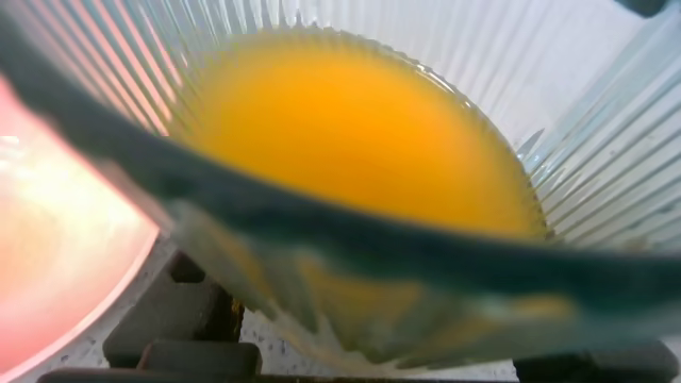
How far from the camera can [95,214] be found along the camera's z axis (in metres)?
0.181

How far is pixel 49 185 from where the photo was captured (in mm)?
179

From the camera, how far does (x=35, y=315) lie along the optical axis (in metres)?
0.148

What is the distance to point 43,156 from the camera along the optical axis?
18.5 centimetres

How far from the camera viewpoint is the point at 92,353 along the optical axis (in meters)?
0.155

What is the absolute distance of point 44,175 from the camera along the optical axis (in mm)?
181

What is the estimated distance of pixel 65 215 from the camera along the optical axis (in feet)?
0.575
